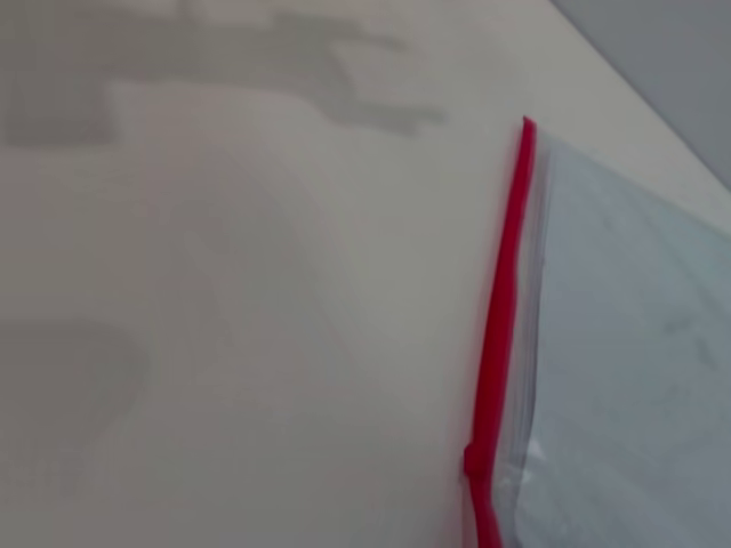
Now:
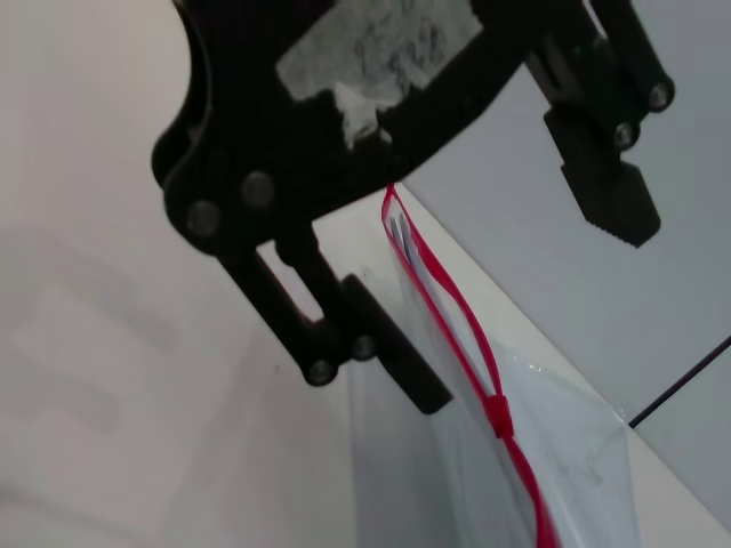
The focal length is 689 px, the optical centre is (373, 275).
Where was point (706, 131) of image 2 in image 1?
out of view
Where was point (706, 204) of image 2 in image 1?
out of view
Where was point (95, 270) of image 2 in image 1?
[362, 107]
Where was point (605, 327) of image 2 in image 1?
out of view
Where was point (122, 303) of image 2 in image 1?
[385, 137]
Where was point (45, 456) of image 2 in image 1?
[335, 241]
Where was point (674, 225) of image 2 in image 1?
out of view
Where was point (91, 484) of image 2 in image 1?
[373, 270]
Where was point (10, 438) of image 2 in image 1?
[308, 223]
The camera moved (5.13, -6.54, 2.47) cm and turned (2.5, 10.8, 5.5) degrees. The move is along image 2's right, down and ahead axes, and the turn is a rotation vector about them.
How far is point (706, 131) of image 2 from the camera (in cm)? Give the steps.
Match in image 1: out of view, so can't triangulate
Depth by eye ≈ 37.6 cm
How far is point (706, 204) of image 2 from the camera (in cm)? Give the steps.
Match in image 1: out of view, so can't triangulate
Depth by eye ≈ 38.6 cm
